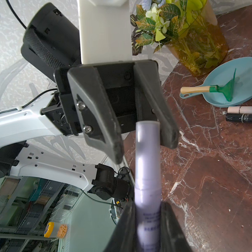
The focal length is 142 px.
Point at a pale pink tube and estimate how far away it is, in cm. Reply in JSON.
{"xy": [251, 110], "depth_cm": 31.5}
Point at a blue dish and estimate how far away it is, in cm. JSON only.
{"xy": [244, 72], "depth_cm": 38.5}
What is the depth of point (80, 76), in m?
0.106
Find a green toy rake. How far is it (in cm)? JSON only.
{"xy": [224, 88], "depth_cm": 39.6}
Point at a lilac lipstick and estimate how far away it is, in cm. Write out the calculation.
Position in the image: (147, 163)
Opposite edges: (134, 186), (161, 186)
Apparent span = 161 - 134 = 27 px
Real span ~ 1.7 cm
Depth = focal length * real span / apparent span = 142 * 1.7 / 27 = 8.9 cm
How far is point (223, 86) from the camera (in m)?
0.401
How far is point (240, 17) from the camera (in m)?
0.495
